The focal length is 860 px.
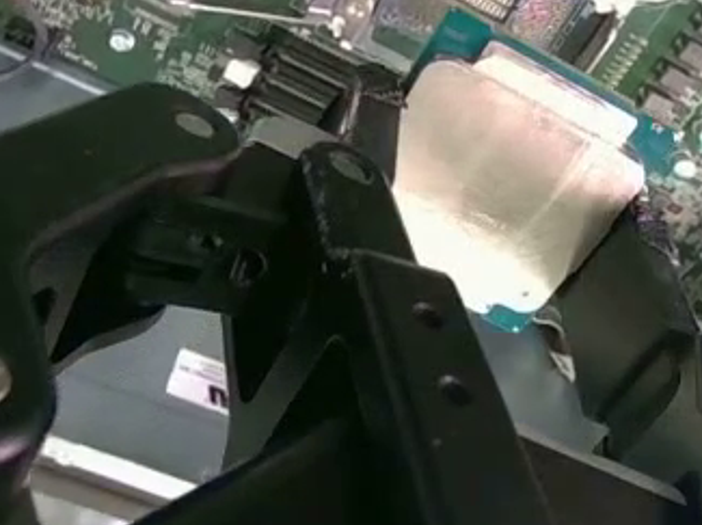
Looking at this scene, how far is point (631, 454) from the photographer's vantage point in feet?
0.371

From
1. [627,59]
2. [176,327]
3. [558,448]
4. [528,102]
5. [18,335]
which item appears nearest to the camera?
[18,335]

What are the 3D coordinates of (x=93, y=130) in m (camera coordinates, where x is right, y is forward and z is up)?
(-0.027, 0.094, 0.014)

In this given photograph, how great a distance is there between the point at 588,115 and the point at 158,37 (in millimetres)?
196

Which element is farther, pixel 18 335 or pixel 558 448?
pixel 558 448

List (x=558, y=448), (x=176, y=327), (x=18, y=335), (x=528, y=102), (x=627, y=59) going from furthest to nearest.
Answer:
(x=627, y=59) > (x=176, y=327) > (x=528, y=102) > (x=558, y=448) > (x=18, y=335)

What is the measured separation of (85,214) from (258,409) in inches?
1.24

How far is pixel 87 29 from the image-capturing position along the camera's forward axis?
0.294 metres

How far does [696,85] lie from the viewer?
278 millimetres

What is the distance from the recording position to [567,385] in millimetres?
305

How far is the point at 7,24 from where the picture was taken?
292 mm

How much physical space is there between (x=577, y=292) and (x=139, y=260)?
0.080 meters

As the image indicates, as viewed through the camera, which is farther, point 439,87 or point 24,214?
point 439,87

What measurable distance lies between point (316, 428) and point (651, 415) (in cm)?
5.7

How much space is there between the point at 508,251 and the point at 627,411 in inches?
1.56

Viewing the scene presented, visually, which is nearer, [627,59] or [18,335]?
[18,335]

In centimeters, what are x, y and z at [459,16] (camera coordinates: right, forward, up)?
(1.7, 13.0, 3.8)

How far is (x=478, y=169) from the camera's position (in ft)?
0.465

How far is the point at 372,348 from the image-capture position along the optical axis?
80 millimetres

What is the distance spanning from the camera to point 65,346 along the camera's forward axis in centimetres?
9.8

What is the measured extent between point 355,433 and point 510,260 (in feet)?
0.262

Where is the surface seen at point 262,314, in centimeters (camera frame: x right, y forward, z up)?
(-1.1, 10.8, -0.6)

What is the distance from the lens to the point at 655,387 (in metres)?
0.118
